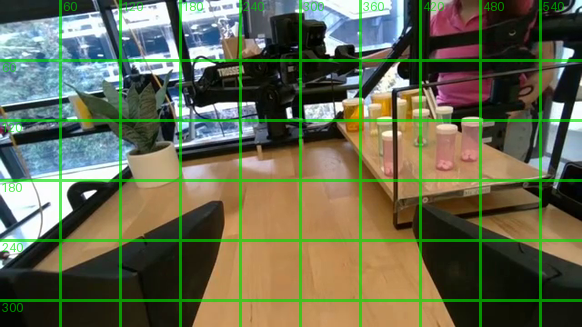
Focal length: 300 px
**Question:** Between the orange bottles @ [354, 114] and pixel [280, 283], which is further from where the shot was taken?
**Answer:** The orange bottles @ [354, 114]

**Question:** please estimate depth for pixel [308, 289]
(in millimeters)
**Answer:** 311 millimeters

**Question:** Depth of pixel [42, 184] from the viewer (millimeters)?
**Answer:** 2986 millimeters

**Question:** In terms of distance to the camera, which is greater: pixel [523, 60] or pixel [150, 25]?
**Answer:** Pixel [150, 25]

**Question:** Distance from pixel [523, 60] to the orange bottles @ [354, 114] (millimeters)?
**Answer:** 463 millimeters

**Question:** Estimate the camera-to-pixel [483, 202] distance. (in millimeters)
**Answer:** 411 millimeters

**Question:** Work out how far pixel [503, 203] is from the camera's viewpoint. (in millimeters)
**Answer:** 401 millimeters

